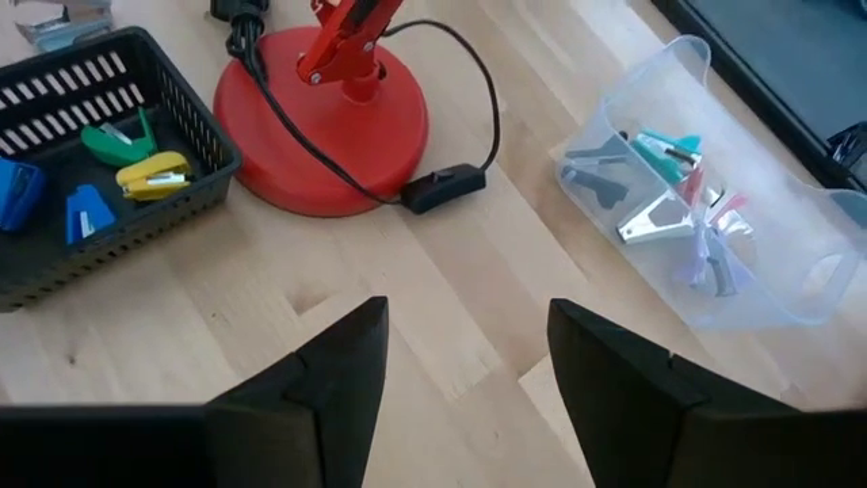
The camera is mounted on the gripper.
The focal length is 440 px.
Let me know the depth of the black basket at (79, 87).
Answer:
Maybe 257 mm.
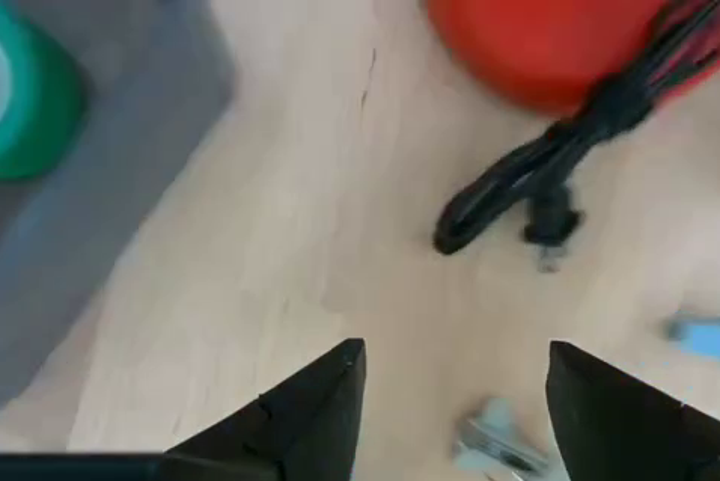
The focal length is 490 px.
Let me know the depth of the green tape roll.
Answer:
Maybe 152 mm.
